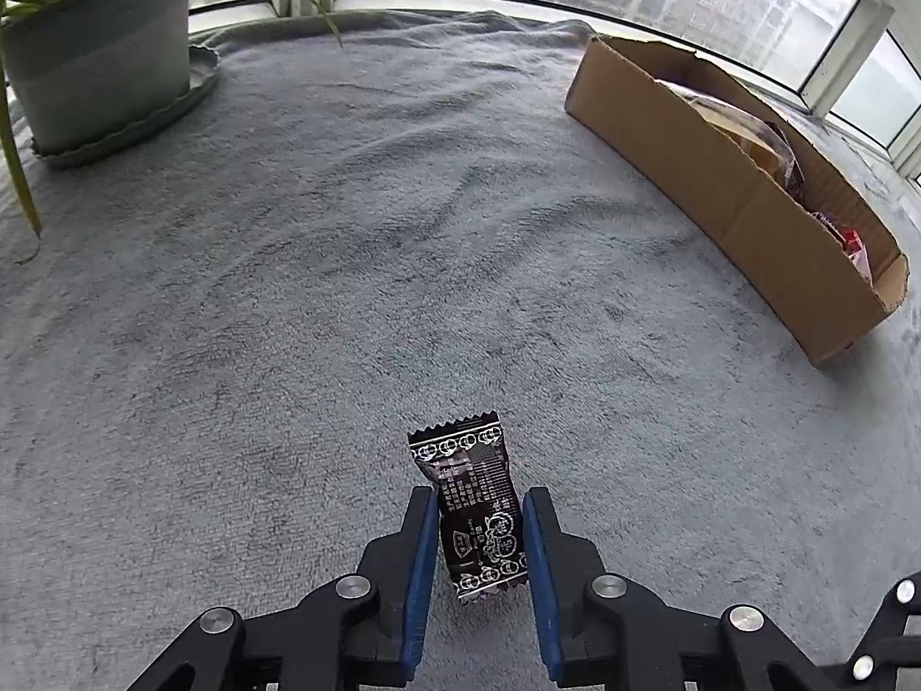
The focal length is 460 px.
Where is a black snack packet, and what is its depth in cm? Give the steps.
Position in the image: (462, 458)
Opposite edges: (451, 422), (503, 589)
Apparent size = sqrt((503 - 451)^2 + (589 - 422)^2) = 175 px
Real size ≈ 4.9 cm
Distance = focal length * real size / apparent size = 460 * 4.9 / 175 = 12.9 cm
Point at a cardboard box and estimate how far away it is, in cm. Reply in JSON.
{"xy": [798, 267], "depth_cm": 19.8}
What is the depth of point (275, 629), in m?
0.066
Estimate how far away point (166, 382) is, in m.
0.134
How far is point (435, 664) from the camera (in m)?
0.116
